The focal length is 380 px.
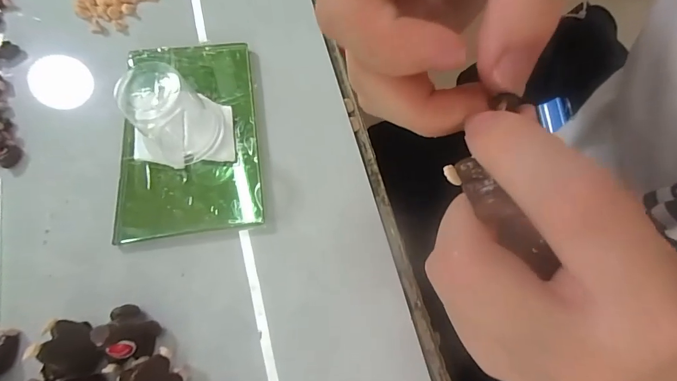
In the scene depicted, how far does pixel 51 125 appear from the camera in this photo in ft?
0.636

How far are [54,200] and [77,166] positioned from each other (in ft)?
0.062

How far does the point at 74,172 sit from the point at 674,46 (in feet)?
0.999

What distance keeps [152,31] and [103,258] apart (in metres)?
0.127

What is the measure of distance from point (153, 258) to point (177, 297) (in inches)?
0.84

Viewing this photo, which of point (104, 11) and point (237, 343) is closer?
point (237, 343)

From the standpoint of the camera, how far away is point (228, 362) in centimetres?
15.6

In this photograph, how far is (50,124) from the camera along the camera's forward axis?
0.194 meters

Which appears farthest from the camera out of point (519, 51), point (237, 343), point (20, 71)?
point (20, 71)

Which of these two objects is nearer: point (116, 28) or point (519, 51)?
point (519, 51)

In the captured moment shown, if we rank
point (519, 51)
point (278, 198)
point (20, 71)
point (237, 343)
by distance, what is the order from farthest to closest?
point (20, 71)
point (278, 198)
point (237, 343)
point (519, 51)

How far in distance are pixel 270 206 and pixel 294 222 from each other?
0.046 feet

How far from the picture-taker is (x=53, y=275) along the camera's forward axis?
17.1cm

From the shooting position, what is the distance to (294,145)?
7.65 inches

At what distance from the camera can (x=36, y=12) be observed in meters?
0.223

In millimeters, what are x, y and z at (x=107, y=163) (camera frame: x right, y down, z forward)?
(-112, -13, 185)

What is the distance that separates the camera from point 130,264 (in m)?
0.172

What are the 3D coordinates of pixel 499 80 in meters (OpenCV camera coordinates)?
(0.046, -0.031, 0.108)

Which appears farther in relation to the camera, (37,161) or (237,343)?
(37,161)

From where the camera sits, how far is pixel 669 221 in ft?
0.595

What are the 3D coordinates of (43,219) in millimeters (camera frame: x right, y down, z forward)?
(-139, 14, 180)

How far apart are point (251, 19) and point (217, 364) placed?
178 millimetres

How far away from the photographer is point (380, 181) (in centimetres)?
19.1
